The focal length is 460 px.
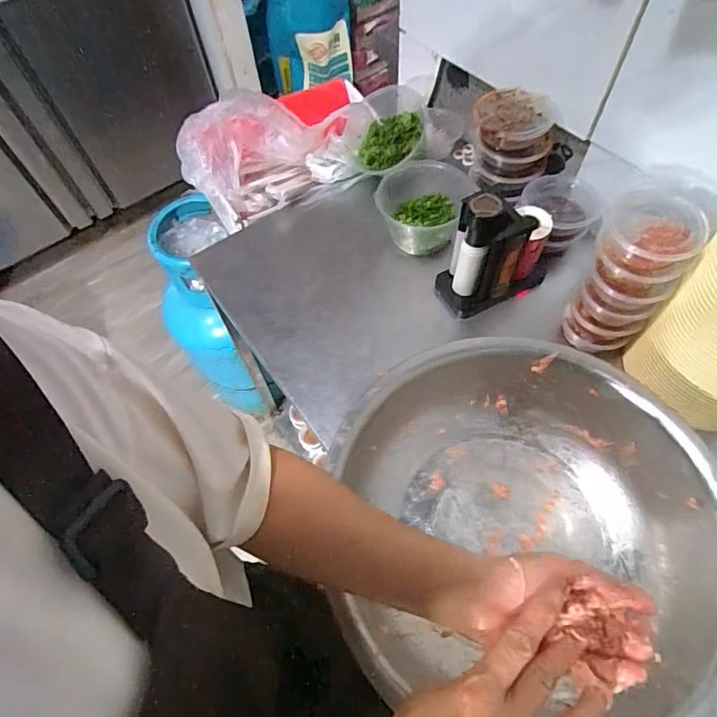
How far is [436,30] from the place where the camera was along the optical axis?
0.751m

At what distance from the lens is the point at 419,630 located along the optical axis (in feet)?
1.511

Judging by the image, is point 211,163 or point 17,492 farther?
point 211,163

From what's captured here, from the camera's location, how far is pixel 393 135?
2.484ft

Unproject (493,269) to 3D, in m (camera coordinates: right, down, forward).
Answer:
(0.173, -0.114, 0.597)

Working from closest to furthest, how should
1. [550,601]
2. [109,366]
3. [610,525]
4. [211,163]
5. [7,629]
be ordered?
[7,629], [109,366], [550,601], [610,525], [211,163]

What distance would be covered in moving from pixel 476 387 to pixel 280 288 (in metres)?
0.348

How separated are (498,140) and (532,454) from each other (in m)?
0.429

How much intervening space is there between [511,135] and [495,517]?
0.501 meters

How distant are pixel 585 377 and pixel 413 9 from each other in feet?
2.154

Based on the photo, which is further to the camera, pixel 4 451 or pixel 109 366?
pixel 109 366

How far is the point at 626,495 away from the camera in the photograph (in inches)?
19.91

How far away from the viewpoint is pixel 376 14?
5.665 ft

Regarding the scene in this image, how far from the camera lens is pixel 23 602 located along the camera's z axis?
17.7 centimetres

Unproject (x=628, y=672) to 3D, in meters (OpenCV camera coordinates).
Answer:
(0.170, 0.197, 0.290)

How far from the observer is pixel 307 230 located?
2.603 ft

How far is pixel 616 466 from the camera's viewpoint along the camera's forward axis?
1.692 feet

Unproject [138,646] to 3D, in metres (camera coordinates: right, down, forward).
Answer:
(-0.102, 0.133, 0.211)

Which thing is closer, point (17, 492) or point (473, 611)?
point (17, 492)

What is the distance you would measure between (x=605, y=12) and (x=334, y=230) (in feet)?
1.482

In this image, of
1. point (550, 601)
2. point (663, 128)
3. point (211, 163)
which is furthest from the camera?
point (211, 163)

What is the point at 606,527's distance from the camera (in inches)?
19.97

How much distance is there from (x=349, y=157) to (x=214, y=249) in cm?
27.1
